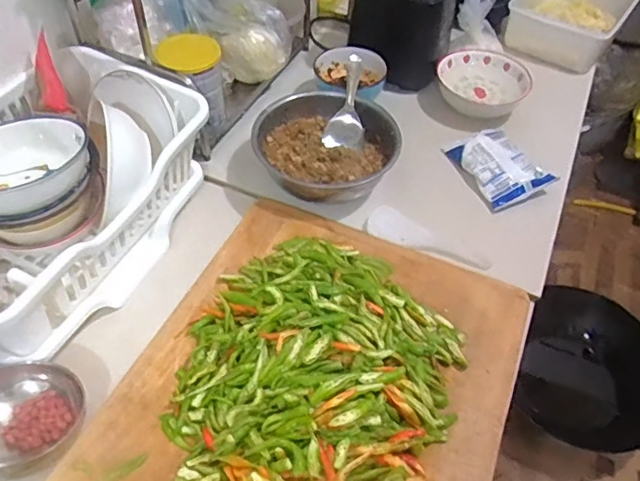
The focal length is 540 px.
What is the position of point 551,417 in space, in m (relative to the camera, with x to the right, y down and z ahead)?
(0.644, 0.491, 1.506)

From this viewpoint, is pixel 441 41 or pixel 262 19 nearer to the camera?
pixel 262 19

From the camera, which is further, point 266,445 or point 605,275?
point 605,275

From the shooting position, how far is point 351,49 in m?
1.093

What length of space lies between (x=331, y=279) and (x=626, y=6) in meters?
1.241

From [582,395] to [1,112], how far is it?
1.566 meters

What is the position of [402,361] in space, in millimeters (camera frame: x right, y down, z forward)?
(101, 148, 664)

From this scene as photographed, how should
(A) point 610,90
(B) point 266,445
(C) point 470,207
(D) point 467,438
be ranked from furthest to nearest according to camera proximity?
(A) point 610,90, (C) point 470,207, (D) point 467,438, (B) point 266,445

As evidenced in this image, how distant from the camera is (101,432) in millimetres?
622

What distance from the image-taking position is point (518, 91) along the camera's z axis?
3.630 feet

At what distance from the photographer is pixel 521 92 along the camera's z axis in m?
1.093

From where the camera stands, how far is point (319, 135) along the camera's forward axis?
94.2cm

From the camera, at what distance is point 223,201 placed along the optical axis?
0.916m

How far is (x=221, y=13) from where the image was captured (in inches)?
40.18

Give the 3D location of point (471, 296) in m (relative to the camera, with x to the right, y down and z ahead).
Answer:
(0.212, 0.078, 0.755)

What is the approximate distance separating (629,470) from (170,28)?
5.272ft

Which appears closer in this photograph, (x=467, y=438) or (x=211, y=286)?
(x=467, y=438)

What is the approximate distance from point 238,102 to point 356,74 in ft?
0.824

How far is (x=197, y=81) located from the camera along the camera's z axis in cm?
86.9

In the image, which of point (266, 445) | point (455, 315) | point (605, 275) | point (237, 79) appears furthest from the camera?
point (605, 275)

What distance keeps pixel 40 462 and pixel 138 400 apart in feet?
0.385

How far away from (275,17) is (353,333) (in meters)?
0.637

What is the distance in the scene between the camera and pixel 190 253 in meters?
0.919
